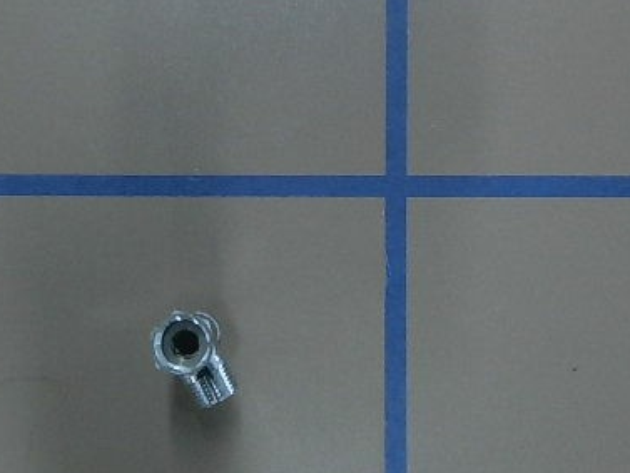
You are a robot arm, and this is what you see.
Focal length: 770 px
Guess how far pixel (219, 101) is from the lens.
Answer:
0.356m
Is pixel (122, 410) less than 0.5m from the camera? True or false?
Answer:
True
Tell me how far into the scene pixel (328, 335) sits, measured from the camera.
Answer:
0.357m
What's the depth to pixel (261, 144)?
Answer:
0.357m
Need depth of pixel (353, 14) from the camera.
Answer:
0.359m
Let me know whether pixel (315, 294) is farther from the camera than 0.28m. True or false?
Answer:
True
